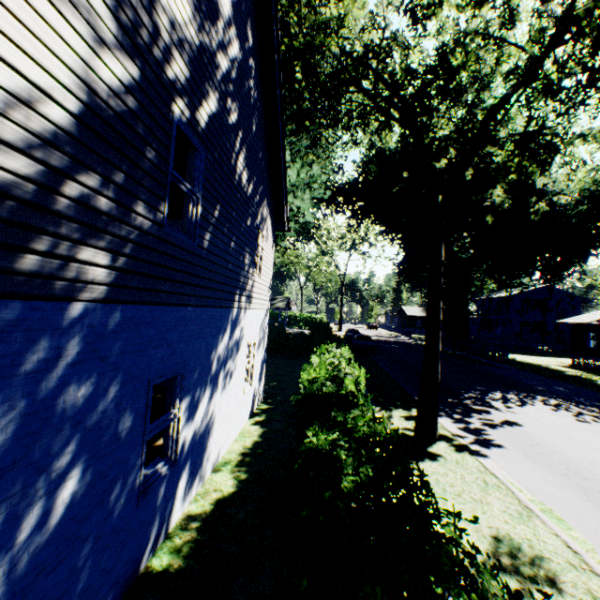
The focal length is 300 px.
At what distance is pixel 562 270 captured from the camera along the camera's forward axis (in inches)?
1344

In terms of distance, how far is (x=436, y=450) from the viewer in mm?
8055

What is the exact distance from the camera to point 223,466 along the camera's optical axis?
21.9 ft

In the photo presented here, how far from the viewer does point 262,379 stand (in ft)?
37.3

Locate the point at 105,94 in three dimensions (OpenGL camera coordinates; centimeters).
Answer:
(-180, 190, -277)

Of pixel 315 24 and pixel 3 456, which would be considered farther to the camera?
pixel 315 24

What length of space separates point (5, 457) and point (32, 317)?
3.22 ft

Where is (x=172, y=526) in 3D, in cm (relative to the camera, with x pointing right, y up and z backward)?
(-202, -358, -475)

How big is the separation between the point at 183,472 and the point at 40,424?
3.27 metres

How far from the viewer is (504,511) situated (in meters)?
5.63

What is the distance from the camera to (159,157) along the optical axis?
3.70 meters

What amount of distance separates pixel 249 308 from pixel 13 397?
6.64m

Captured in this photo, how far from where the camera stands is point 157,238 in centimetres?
379

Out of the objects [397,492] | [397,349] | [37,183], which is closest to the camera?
[37,183]

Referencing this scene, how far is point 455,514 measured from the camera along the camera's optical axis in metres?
2.45

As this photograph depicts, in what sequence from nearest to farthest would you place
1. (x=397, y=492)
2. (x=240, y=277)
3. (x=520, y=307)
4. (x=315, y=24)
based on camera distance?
1. (x=397, y=492)
2. (x=240, y=277)
3. (x=315, y=24)
4. (x=520, y=307)

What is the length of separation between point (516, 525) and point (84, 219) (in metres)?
7.80

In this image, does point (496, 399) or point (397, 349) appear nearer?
point (496, 399)

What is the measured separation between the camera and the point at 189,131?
173 inches

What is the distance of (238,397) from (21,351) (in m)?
6.45

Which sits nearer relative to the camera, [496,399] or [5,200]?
[5,200]

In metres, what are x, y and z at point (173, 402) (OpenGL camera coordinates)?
(-2.02, -1.65, -4.81)

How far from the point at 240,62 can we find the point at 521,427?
14.0 meters
